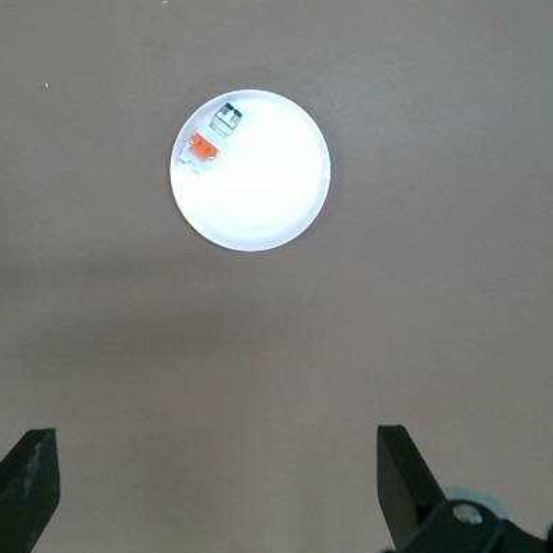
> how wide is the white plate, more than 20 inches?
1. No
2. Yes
1
